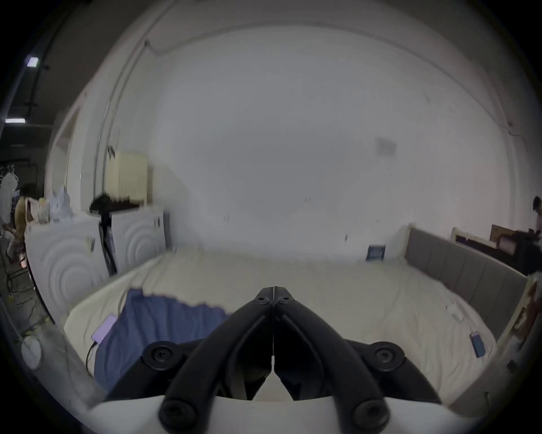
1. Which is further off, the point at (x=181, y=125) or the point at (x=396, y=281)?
In terms of distance to the camera, between the point at (x=181, y=125) and the point at (x=396, y=281) the larger belongs to the point at (x=181, y=125).
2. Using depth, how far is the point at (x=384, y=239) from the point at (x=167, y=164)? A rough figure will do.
The distance of the point at (x=384, y=239) from the point at (x=167, y=164) is about 207 centimeters.
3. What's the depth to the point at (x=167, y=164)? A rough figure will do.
The point at (x=167, y=164) appears at a camera distance of 125 centimeters.
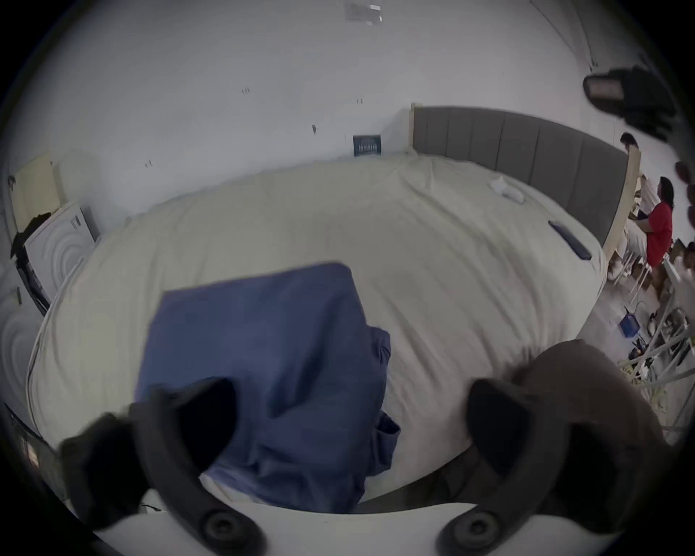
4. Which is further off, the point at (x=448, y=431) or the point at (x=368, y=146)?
In terms of distance to the camera, between the point at (x=448, y=431) and the point at (x=368, y=146) the larger belongs to the point at (x=368, y=146).
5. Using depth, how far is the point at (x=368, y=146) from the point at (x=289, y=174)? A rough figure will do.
The distance of the point at (x=368, y=146) from the point at (x=289, y=174) is about 68 centimeters.
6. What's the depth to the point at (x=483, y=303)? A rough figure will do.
The point at (x=483, y=303) appears at a camera distance of 21 centimeters.
